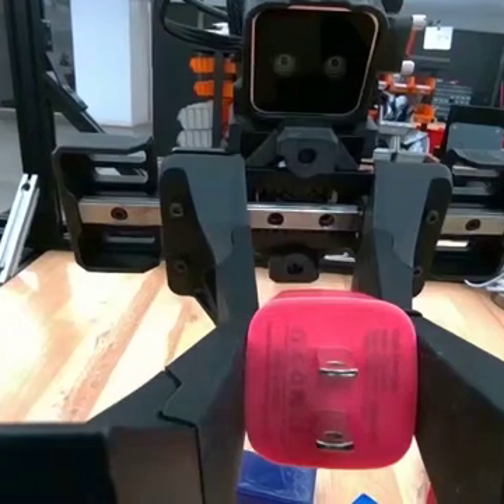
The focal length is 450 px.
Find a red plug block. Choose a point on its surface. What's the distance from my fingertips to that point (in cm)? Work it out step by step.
Where the fingertips would meet: at (321, 333), depth ≈ 10.9 cm
Red plug block: at (329, 357), depth ≈ 8.7 cm
Forward = object depth − fingertip depth = 8.7 − 10.9 = -2.2 cm
Right of the fingertips ≈ 0.0 cm
Down from the fingertips ≈ 0.1 cm
Straight-line distance = √(forward² + right² + down²) = √((-2.2)² + 0.0² + 0.1²) = 2.2 cm
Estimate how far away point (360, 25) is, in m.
0.155
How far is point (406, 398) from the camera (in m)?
0.086
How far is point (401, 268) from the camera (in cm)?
13.6
